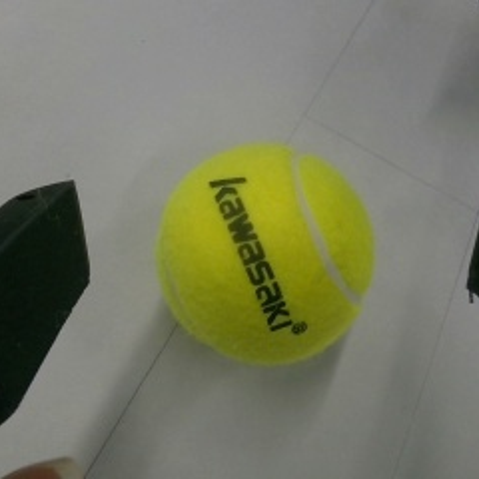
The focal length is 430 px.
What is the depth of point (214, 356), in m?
0.15
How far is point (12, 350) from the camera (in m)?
0.07
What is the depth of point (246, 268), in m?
0.10
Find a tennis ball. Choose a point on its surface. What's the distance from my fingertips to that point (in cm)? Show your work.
Where the fingertips would meet: pixel (270, 221), depth ≈ 10.8 cm
Tennis ball: pixel (264, 254), depth ≈ 10.4 cm
Forward = object depth − fingertip depth = 10.4 − 10.8 = -0.4 cm
Right of the fingertips ≈ -0.2 cm
Down from the fingertips ≈ 0.8 cm
Distance = √(forward² + right² + down²) = √((-0.4)² + (-0.2)² + 0.8²) = 0.9 cm
